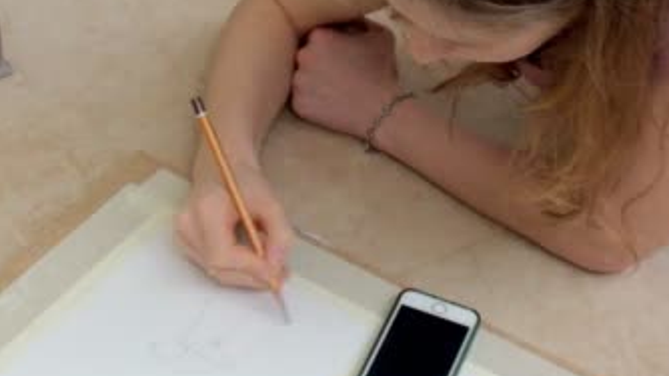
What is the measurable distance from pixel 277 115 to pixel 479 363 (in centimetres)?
28

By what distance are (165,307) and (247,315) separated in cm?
5

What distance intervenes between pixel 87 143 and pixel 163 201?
0.29ft

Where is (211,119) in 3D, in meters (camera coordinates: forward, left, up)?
(1.00, 0.09, 0.05)

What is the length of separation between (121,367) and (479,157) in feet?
1.02

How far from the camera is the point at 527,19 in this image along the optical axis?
782mm

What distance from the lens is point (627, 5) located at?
0.80 meters

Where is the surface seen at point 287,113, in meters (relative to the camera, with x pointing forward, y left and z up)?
(1.06, 0.04, 0.06)

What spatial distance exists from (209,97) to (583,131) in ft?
0.96

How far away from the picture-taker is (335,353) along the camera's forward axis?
865mm

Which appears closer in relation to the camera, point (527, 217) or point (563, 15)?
point (563, 15)

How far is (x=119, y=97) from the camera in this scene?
104 centimetres

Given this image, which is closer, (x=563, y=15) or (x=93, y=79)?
(x=563, y=15)

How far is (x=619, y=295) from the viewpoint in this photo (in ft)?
3.12

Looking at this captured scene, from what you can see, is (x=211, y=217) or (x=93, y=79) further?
(x=93, y=79)

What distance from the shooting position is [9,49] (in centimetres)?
107

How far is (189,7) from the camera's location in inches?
44.5

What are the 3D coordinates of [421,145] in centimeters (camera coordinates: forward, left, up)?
(100, -6, 3)

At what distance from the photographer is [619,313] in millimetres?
938

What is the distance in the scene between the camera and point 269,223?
35.3 inches

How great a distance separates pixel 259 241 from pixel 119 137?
0.59ft
